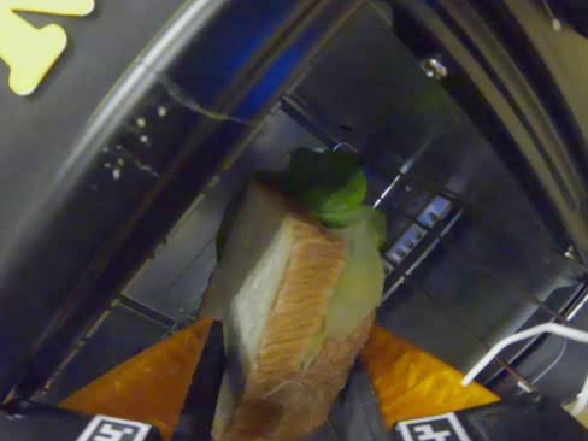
Which one is closer up, the spot at (262, 368) or the spot at (53, 141)?
the spot at (262, 368)
what's the real distance the spot at (53, 141) to the spot at (262, 368)
47 centimeters
For the log: distance between the spot at (53, 21) and the spot at (19, 98)?
13 centimeters
I'm checking: the spot at (88, 94) further than 100 centimeters from the camera? Return a boolean.
false
